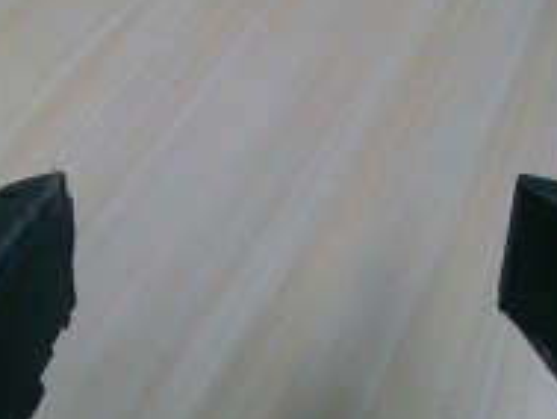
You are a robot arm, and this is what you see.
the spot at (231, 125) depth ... 18.0 cm.
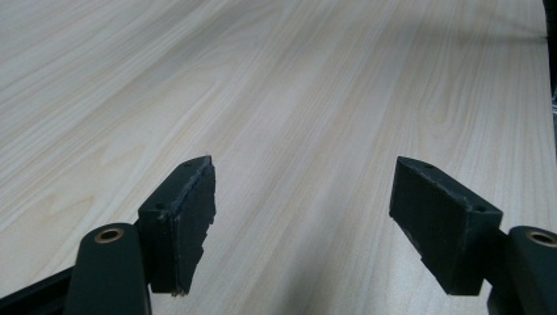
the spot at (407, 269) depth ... 13.5 cm.
